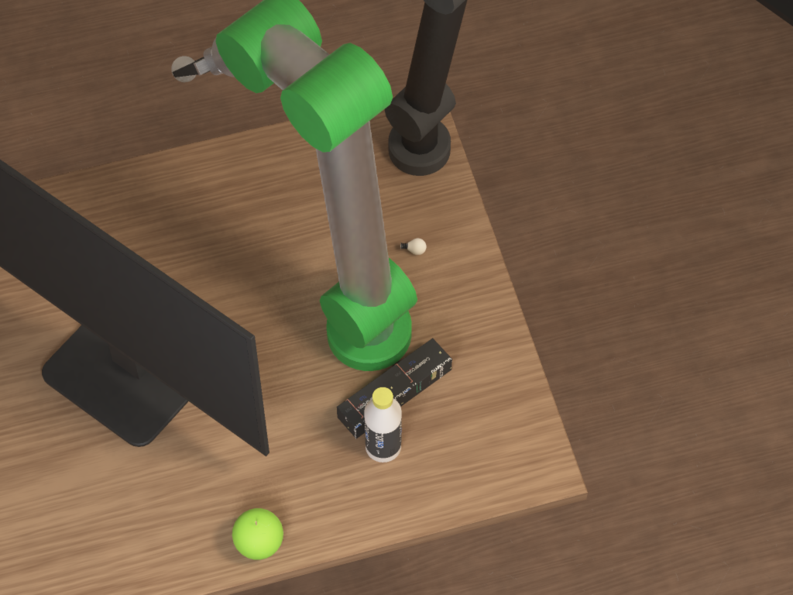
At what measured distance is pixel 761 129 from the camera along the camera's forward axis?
433.2cm

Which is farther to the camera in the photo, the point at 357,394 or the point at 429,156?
the point at 429,156

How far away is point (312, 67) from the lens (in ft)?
9.05

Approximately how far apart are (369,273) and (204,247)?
408mm

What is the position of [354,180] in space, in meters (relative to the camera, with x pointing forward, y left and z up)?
(2.853, 0.059, 0.162)

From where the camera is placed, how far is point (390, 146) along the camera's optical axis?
339.7 centimetres

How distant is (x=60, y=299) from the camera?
313.7 cm

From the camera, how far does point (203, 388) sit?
300.7 centimetres

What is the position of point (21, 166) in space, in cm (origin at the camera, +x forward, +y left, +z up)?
(428.7, 78.2, 27.4)

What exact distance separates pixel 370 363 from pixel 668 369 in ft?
3.37

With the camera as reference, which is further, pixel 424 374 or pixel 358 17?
pixel 358 17

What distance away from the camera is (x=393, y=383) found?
317.5cm

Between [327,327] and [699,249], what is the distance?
3.971 feet

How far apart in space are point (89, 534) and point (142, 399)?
232 mm

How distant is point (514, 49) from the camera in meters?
4.43

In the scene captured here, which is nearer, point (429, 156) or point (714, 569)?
point (429, 156)

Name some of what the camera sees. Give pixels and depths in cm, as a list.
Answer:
- monitor [127, 325]: 302.1 cm
- box [399, 383]: 317.6 cm

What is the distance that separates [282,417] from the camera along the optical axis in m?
3.19
